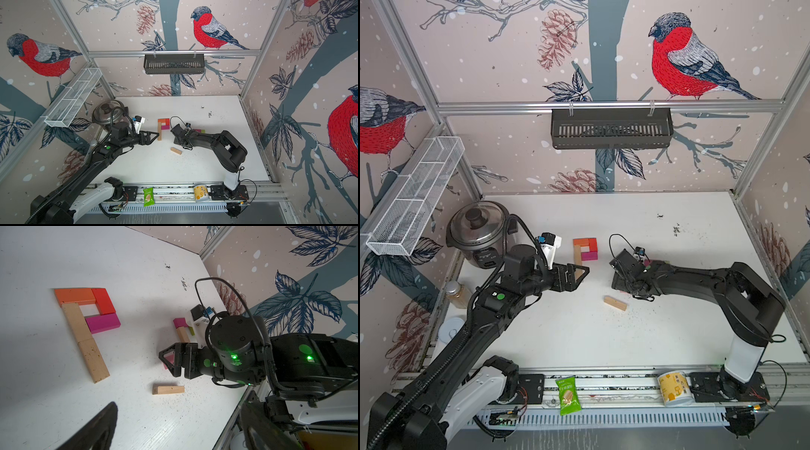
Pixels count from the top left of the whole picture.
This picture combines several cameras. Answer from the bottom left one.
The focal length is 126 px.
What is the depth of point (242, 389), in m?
0.516
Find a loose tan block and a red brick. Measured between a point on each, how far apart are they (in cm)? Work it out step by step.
Loose tan block: pixel (168, 389), depth ~ 28.7 cm
Red brick: pixel (103, 301), depth ~ 27.9 cm
Gap in the image plane ~ 23.6 cm
Depth gap = 28.7 - 27.9 = 0.8 cm
Straight-line distance = sqrt(gap in the image plane**2 + depth gap**2) = sqrt(23.6**2 + 0.8**2) = 23.6 cm
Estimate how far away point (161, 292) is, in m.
0.431
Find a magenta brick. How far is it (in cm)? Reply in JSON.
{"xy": [102, 322], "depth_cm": 26.1}
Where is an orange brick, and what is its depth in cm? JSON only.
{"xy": [75, 296], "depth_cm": 24.8}
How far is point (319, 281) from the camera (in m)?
0.477
